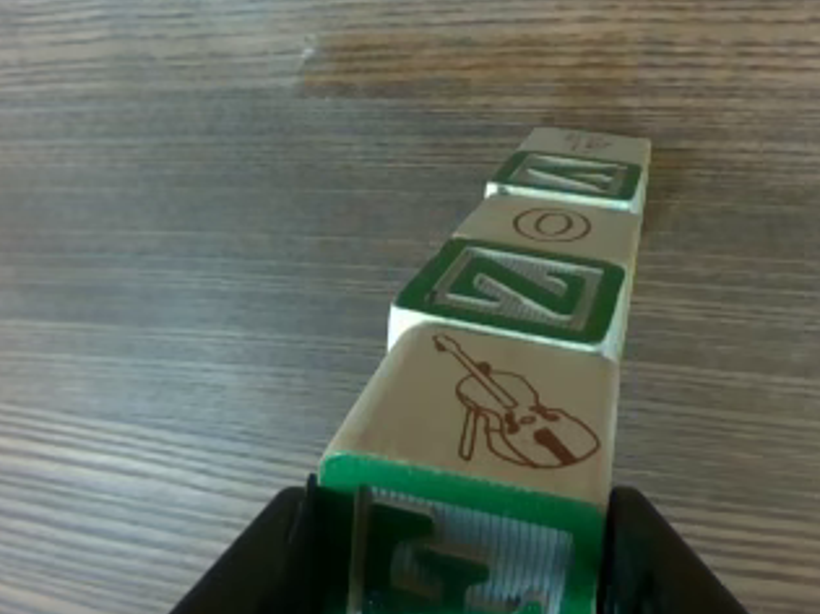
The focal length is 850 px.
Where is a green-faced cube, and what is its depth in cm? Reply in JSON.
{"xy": [475, 443], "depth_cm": 9.0}
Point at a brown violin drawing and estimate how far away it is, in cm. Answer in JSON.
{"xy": [537, 438], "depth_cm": 9.2}
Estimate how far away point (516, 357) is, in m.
0.108
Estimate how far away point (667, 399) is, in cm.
24.2
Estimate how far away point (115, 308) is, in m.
0.287
